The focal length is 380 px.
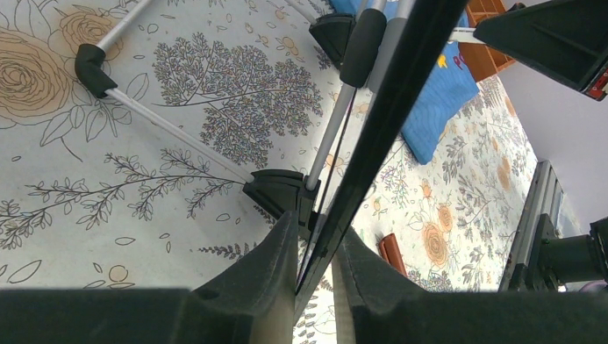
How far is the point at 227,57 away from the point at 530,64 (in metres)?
0.211

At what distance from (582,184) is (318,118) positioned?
731mm

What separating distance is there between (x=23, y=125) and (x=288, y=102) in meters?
0.156

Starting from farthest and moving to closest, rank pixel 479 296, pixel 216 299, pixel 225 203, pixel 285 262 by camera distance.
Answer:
pixel 225 203, pixel 285 262, pixel 216 299, pixel 479 296

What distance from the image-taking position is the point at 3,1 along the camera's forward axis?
16.7cm

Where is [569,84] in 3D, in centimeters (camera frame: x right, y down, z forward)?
(18.2, -6.0, 24.8)

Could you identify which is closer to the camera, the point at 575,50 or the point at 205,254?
the point at 205,254

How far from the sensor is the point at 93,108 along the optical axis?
178mm

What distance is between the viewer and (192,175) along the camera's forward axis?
20.1cm

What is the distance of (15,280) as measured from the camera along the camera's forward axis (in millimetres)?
140

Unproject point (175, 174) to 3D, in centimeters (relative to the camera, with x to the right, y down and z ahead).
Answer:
(-6.5, 0.1, 19.5)

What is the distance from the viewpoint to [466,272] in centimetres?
37.4

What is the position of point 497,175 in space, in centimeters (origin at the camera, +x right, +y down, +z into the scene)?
(27.8, 0.4, 52.6)

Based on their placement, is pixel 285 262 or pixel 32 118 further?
pixel 32 118

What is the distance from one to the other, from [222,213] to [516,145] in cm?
60.4

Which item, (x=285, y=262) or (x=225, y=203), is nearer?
(x=285, y=262)

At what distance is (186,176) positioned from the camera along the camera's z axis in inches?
7.82

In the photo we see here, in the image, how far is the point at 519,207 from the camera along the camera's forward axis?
21.74 inches

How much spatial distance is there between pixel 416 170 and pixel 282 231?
0.902ft

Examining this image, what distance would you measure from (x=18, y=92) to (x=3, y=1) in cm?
4.3

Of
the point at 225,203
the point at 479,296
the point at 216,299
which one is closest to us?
the point at 479,296

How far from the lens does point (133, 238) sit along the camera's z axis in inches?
6.77

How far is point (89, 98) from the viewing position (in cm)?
17.8
